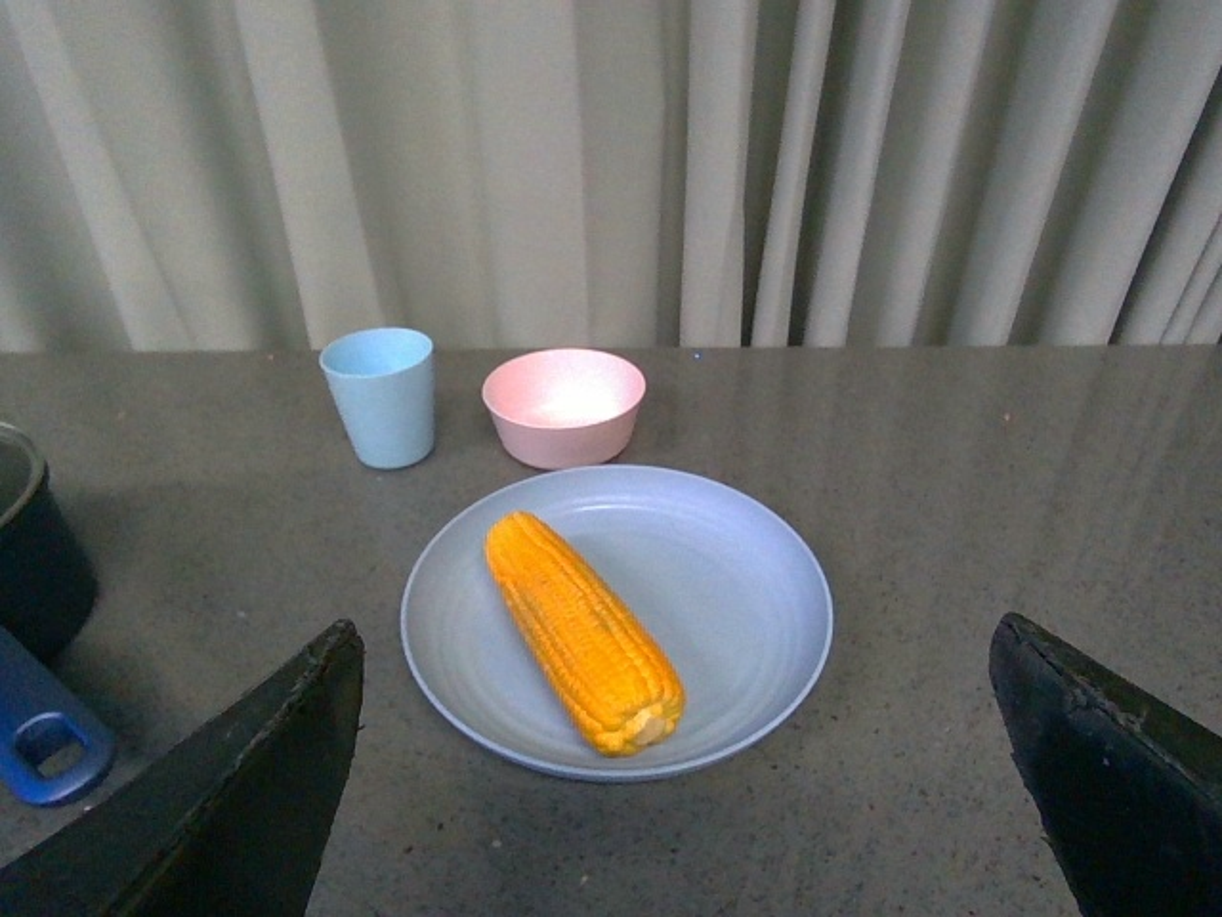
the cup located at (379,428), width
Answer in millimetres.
65 millimetres

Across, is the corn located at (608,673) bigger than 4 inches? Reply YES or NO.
NO

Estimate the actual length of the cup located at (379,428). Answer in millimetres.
104 millimetres

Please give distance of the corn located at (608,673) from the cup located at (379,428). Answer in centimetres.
27.9 centimetres

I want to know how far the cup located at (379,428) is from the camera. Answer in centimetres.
53.1 centimetres

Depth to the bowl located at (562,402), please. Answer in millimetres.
613 millimetres

